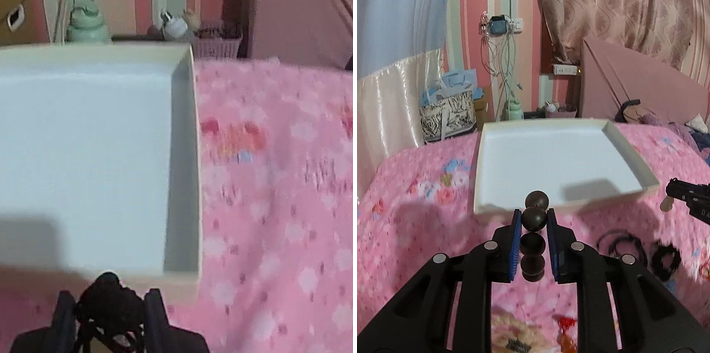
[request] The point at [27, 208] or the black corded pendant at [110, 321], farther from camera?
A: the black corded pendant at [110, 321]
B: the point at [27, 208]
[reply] B
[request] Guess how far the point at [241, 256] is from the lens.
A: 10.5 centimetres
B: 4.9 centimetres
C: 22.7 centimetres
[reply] C
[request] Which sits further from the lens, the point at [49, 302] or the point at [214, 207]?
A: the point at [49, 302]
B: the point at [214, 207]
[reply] B
